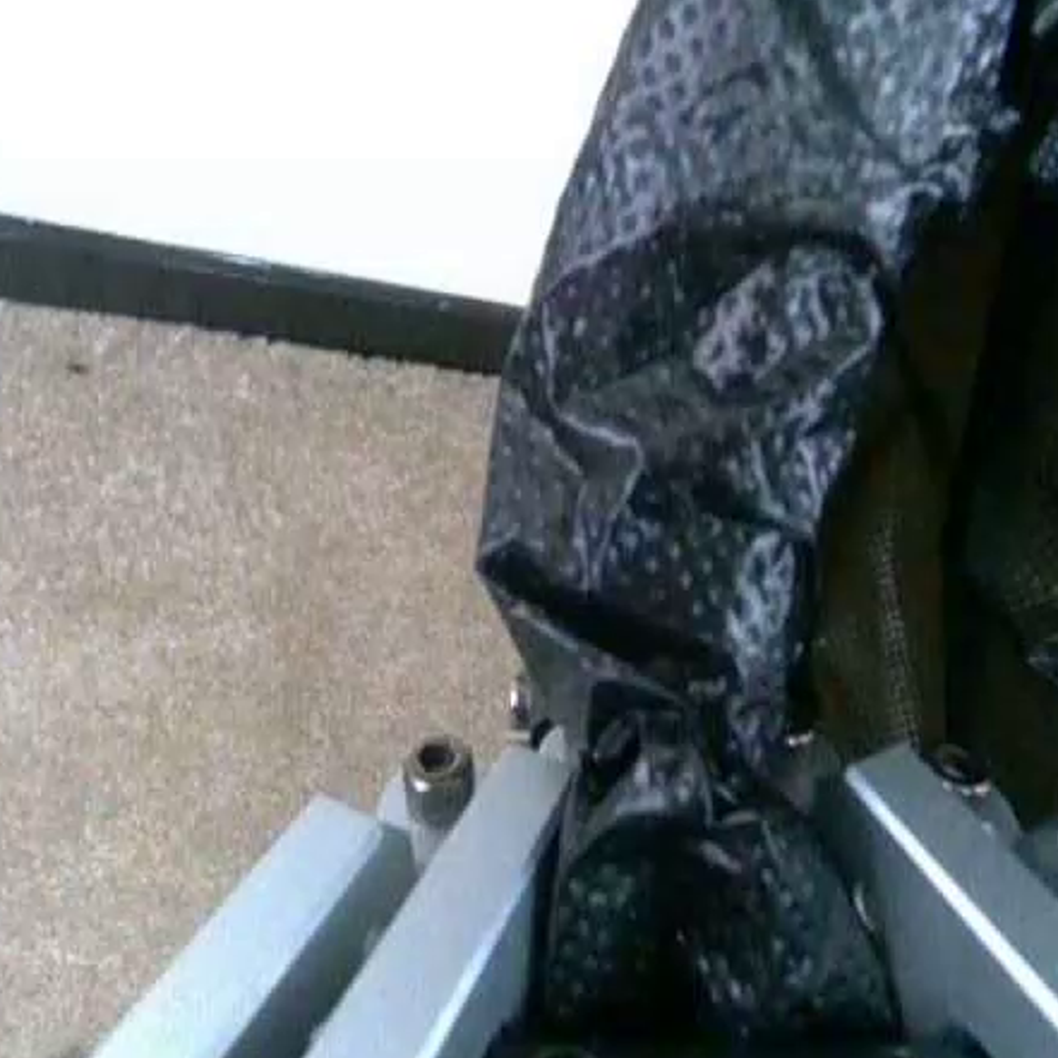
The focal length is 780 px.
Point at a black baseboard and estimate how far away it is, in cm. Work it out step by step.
Position in the image: (147, 272)
Endpoints: (152, 317), (165, 246)
Size in the image = √((165 − 152)² + (317 − 246)²) = 72 px
Real size ≈ 4.1 cm
Depth = focal length × real size ÷ size in the image = 780 × 4.1 ÷ 72 = 44.4 cm
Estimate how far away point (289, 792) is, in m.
0.42
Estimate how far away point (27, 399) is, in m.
0.44
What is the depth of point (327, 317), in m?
0.49
